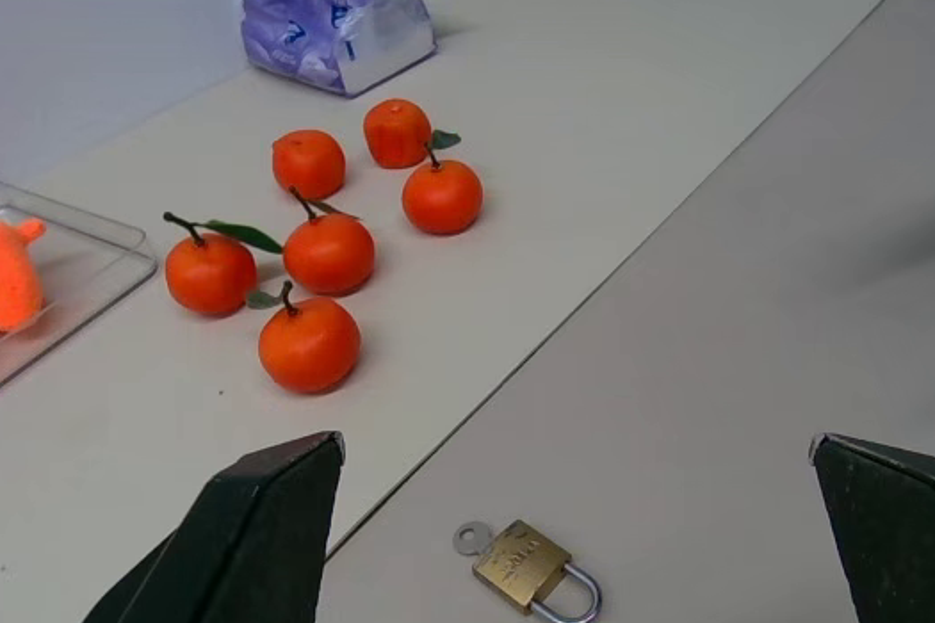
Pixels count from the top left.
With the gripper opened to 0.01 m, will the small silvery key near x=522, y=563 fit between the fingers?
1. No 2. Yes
1.
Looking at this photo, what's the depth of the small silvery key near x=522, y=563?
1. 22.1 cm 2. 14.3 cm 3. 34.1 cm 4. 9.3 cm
1.
